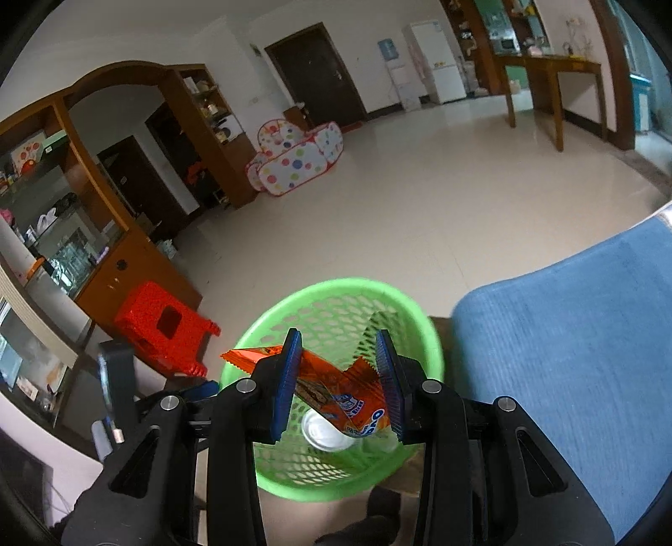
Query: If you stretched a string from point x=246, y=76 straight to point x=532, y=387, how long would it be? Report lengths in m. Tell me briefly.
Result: The 3D distance between point x=246, y=76 and point x=532, y=387 comes to 4.07 m.
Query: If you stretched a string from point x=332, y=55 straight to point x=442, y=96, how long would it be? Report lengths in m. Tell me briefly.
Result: The 3D distance between point x=332, y=55 and point x=442, y=96 comes to 1.87 m.
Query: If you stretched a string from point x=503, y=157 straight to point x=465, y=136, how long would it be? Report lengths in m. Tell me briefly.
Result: The 3D distance between point x=503, y=157 and point x=465, y=136 comes to 0.64 m.
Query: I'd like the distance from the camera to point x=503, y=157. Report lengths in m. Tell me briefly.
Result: In this image, the depth of point x=503, y=157 is roughly 1.55 m.
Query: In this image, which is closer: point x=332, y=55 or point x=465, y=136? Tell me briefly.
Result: The nearer to the camera, of point x=332, y=55 and point x=465, y=136, is point x=465, y=136.
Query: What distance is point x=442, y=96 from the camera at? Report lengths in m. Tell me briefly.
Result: The distance between the lens and point x=442, y=96 is 3.08 m.
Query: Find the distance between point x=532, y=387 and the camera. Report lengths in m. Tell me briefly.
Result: Point x=532, y=387 appears at a camera distance of 0.13 m.
